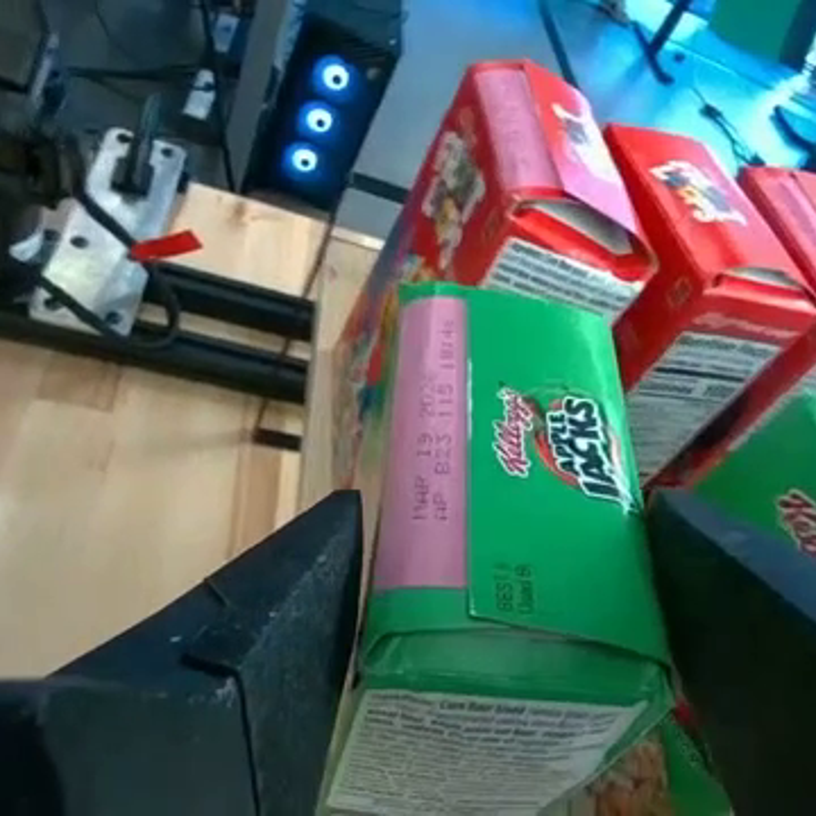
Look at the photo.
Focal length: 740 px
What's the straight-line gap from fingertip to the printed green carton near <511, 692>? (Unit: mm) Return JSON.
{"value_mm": 27}
